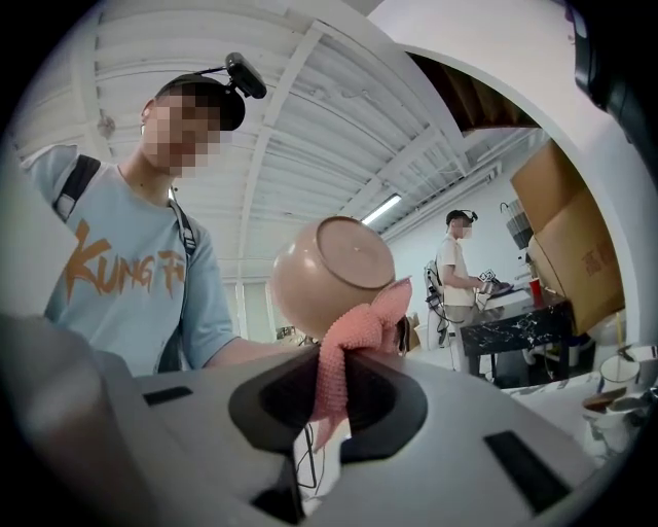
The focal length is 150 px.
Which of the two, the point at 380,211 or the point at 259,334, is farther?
the point at 259,334

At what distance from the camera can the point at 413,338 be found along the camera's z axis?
9.128ft

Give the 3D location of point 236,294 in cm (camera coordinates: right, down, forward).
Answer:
(-286.8, 79.8, 424.7)

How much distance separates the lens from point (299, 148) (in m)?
1.601

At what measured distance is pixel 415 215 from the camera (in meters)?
2.993

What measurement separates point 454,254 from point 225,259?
14.923ft

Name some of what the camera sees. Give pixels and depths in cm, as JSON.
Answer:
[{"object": "pink cloth", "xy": [334, 360], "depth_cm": 9.3}]

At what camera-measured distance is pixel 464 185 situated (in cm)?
211.6

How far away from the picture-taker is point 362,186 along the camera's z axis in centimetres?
242.5

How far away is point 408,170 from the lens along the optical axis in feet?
7.031

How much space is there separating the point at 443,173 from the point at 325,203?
227.2 centimetres

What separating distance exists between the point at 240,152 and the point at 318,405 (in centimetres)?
223.6

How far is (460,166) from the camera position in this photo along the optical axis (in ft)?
5.699

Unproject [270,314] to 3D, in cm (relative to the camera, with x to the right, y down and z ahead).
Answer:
(-183.7, 138.7, 441.5)

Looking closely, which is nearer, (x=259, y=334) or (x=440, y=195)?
(x=440, y=195)

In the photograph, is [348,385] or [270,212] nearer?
[348,385]

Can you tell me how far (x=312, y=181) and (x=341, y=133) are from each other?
2.753 feet

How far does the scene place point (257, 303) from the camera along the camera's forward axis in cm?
452.2
